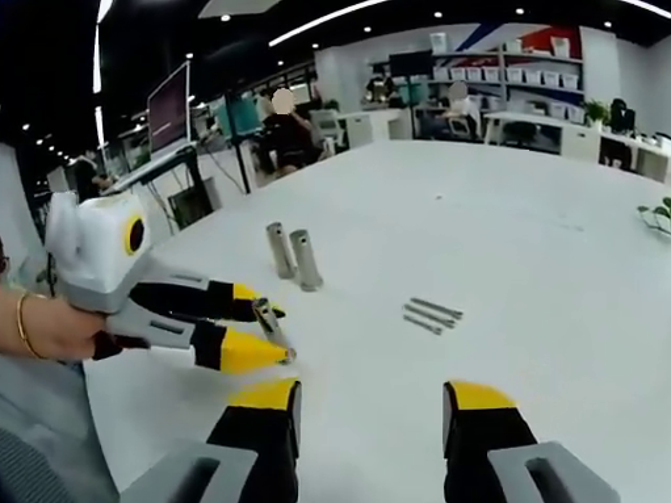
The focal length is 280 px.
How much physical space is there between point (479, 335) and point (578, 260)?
0.194 meters

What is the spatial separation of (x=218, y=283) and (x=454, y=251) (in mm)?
264

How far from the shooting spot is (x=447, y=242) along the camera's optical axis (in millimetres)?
338

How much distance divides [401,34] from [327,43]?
5.131 feet

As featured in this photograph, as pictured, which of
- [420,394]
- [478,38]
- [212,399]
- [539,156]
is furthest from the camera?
[478,38]

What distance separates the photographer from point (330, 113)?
3691 millimetres

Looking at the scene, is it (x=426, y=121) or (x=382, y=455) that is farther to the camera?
(x=426, y=121)

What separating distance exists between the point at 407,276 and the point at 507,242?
15.2 centimetres

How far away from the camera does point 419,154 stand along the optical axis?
0.810 m

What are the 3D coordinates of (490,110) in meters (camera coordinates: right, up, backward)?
(2.743, 2.596, -4.007)

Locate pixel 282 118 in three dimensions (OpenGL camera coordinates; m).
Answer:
(-0.518, 1.265, -2.417)

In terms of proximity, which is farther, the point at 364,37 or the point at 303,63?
the point at 303,63

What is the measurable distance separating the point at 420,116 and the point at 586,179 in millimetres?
4128

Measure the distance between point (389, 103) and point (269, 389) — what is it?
4.883 m

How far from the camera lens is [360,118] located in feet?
11.176

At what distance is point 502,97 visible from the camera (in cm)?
375.4

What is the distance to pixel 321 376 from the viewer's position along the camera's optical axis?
204 millimetres

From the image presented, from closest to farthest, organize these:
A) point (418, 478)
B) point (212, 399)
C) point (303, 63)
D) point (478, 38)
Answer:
1. point (418, 478)
2. point (212, 399)
3. point (478, 38)
4. point (303, 63)

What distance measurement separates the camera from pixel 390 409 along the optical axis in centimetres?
16.7

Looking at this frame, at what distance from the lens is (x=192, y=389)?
20.4 centimetres

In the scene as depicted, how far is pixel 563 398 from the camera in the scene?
128mm

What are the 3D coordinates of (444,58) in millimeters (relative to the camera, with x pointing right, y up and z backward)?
(2026, 3813, -4165)

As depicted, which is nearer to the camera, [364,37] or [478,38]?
[478,38]
